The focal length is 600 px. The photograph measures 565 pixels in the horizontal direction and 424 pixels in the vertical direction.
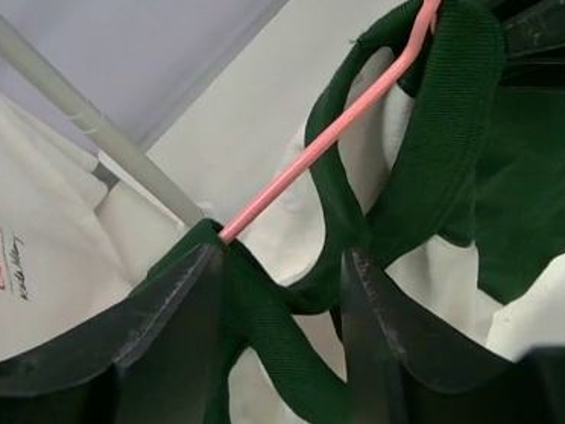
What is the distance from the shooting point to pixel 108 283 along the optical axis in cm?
62.9

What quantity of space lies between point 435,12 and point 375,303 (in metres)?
0.09

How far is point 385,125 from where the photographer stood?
18.5 cm

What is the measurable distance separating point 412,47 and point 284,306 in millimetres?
87

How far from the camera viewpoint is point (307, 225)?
0.715 ft

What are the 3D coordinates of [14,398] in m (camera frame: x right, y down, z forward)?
(-0.021, 0.015, 0.047)

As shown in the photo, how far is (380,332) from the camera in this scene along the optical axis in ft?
0.30

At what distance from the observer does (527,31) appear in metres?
0.17

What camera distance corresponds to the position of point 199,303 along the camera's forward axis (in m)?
0.13

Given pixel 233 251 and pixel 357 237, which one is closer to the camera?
pixel 233 251

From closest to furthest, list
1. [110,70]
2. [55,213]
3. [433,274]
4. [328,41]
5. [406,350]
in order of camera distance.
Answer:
[406,350], [433,274], [55,213], [110,70], [328,41]

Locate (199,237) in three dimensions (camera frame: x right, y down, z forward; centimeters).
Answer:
(-2.4, 0.8, 17.8)

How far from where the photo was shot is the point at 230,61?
2.692ft

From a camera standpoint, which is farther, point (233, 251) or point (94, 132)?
point (94, 132)

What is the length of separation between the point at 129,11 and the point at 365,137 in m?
0.58

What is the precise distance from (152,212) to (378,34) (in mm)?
600

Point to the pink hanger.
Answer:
[328,143]

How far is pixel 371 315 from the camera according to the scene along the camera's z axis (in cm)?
9.8
